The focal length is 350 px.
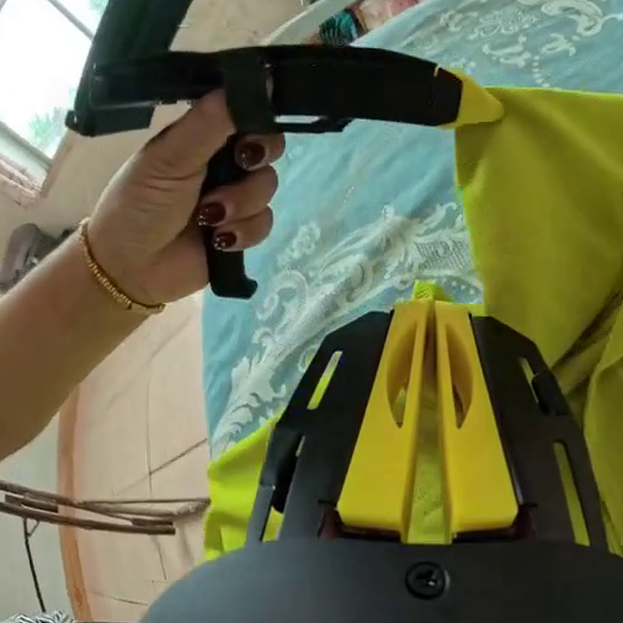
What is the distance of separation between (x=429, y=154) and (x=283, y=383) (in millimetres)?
284

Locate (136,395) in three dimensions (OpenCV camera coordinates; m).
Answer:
(-1.219, 0.541, 2.256)

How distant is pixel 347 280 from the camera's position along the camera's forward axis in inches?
13.42

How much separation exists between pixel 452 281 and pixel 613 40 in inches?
14.93

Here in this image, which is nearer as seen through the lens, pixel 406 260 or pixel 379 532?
pixel 379 532

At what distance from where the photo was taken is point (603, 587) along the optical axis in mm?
29

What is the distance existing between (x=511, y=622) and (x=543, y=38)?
21.36 inches

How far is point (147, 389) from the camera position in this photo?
213.7 centimetres

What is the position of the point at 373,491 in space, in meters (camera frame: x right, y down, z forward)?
(0.010, 0.036, 0.063)

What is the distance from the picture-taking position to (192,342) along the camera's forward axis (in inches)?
73.05

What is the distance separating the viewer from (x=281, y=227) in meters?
0.463

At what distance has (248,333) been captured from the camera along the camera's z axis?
1.384 ft

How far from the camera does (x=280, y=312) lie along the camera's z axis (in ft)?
1.292

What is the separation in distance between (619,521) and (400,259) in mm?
269

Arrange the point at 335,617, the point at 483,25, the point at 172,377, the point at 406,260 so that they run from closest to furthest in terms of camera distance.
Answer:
the point at 335,617
the point at 406,260
the point at 483,25
the point at 172,377

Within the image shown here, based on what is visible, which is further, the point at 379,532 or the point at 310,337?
the point at 310,337

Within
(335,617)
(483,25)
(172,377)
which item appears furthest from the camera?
(172,377)

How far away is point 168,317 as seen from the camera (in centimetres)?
222.5

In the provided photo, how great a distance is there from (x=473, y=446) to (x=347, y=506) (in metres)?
0.029

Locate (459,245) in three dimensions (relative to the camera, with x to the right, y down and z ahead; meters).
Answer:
(0.124, -0.058, 0.273)

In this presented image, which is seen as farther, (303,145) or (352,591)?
(303,145)

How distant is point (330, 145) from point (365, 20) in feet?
6.651

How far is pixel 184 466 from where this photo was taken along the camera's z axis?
62.14 inches
